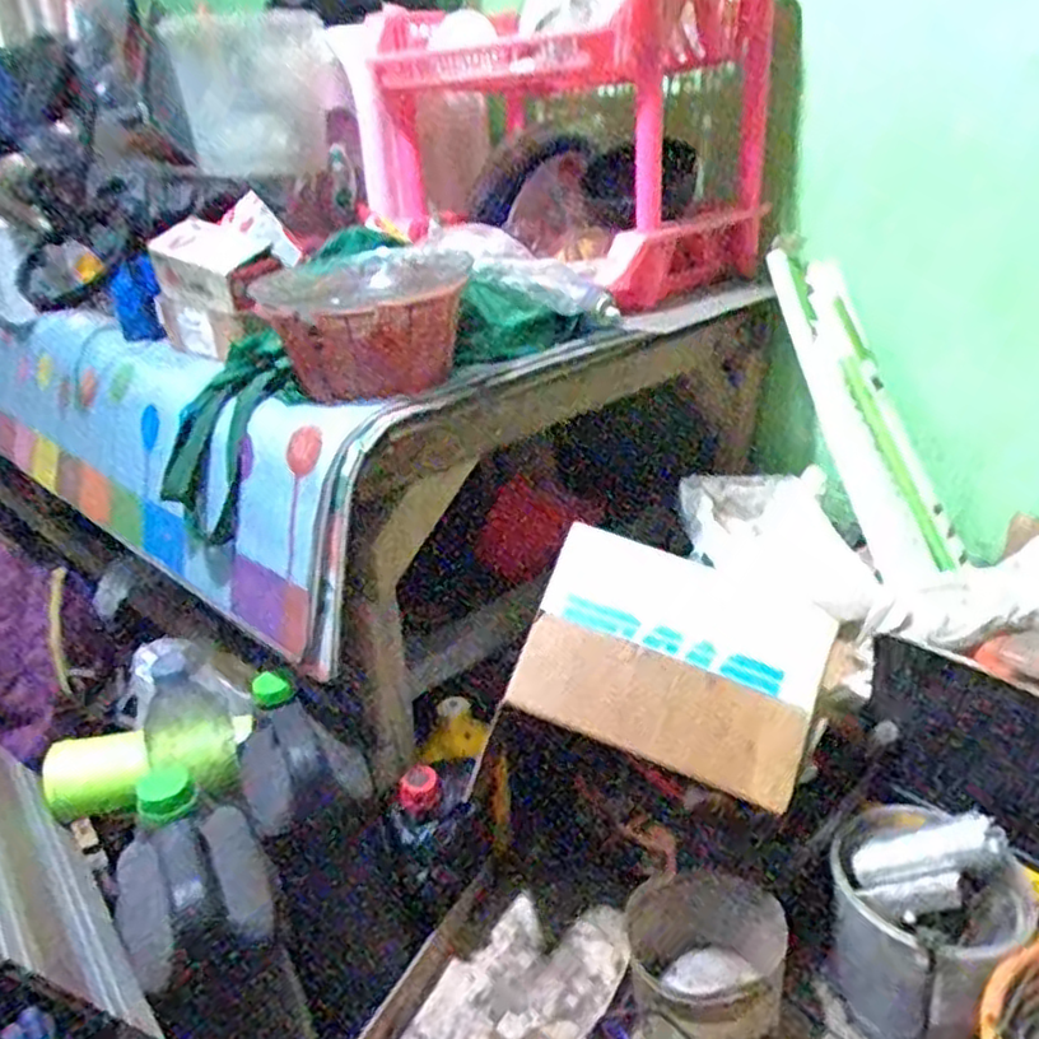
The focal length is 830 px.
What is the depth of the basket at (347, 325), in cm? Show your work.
Edges: (251, 298), (473, 261)
Real size ≈ 22.2 cm
Size in pixels = √((473 - 251)² + (298 - 261)²) = 225 px
Distance = focal length × real size / size in pixels = 830 × 22.2 / 225 = 81.9 cm
